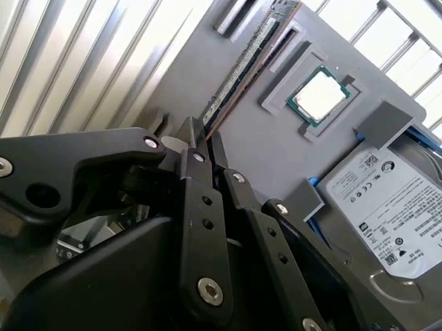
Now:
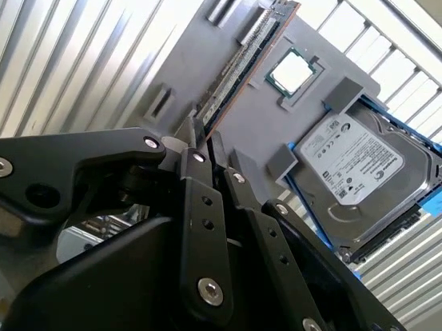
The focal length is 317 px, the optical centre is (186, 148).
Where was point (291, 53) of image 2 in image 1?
[320, 72]
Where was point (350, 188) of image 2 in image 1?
[402, 253]
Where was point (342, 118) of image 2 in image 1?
[382, 154]
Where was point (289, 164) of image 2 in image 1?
[314, 207]
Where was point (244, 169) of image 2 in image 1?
hidden
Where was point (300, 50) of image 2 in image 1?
[331, 69]
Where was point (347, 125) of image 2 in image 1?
[390, 163]
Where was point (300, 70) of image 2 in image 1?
[331, 94]
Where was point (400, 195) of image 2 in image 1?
out of view
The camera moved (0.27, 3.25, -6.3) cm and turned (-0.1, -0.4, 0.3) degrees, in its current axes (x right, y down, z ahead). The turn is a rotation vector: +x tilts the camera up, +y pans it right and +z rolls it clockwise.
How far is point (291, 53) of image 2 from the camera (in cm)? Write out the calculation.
In image 1: (320, 72)
Lens distortion: small
With the camera's turn undone = (320, 72) rotated by (0.1, 0.4, -0.3) degrees = (322, 70)
Disparity in x = 322 - 291 = 31 px
Pixels from centre = 322 - 186 = 136 px
Depth = (focal length * move right - pixels from centre * move ahead) / disparity = (317 * 0.27 - 136 * (-6.3)) / 31 = (85.59 - (-856.8)) / 31 = 942.39 / 31 = 30.4 cm
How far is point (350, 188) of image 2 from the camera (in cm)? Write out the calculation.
In image 1: (402, 253)
Lens distortion: small
With the camera's turn undone = (402, 253) rotated by (0.1, 0.4, -0.3) degrees = (406, 252)
Disparity in y = 252 - 188 = 64 px
Pixels from centre = 252 - 148 = 104 px
Depth = (focal length * move down - pixels from centre * move ahead) / disparity = (317 * 3.25 - 104 * (-6.3)) / 64 = (1030.25 - (-655.2)) / 64 = 1685.45 / 64 = 26.3 cm
